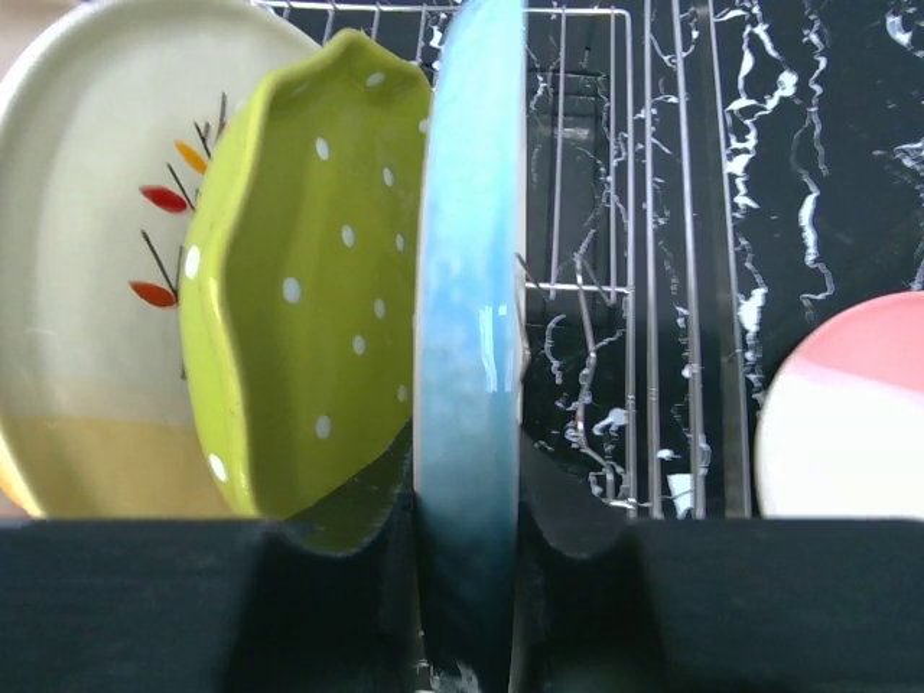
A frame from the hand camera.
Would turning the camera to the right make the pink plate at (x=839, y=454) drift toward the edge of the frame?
no
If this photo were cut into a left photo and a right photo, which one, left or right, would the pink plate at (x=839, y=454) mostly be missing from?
left
